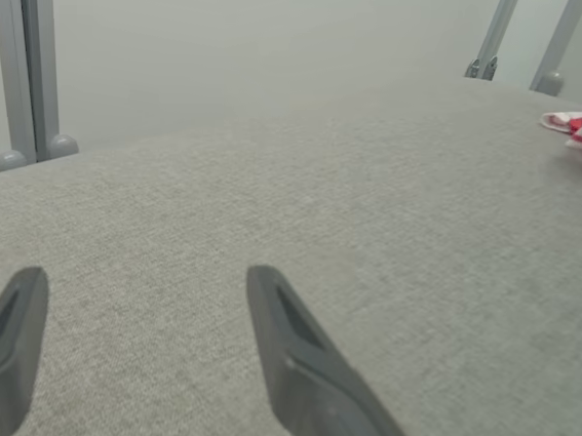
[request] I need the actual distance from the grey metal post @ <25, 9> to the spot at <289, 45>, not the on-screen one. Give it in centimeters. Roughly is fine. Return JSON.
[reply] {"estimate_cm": 42}
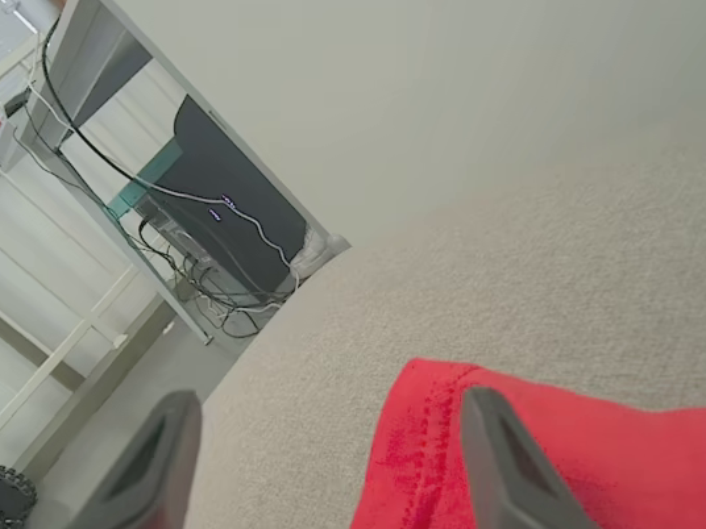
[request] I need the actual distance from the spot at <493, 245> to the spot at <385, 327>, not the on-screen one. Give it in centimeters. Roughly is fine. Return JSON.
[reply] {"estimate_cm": 8}
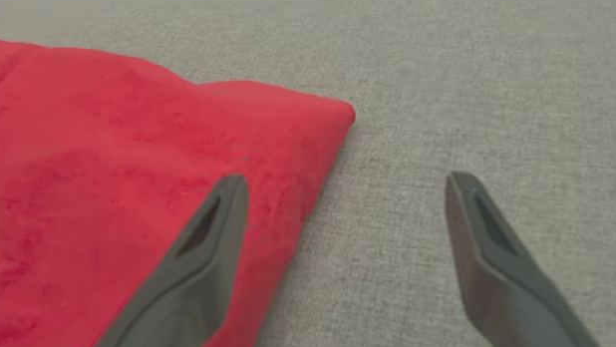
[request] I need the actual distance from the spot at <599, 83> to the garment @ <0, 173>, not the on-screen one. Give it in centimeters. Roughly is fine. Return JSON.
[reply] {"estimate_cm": 23}
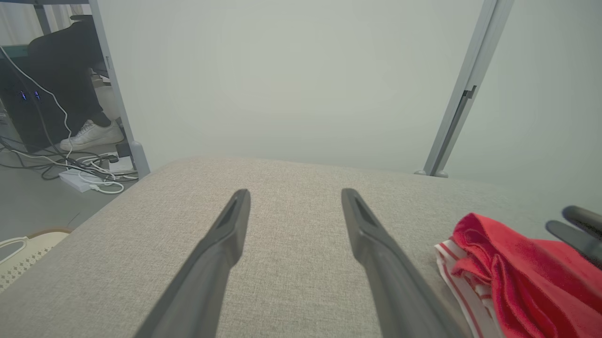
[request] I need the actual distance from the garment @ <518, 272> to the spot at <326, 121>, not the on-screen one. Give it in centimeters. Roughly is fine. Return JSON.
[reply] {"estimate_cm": 59}
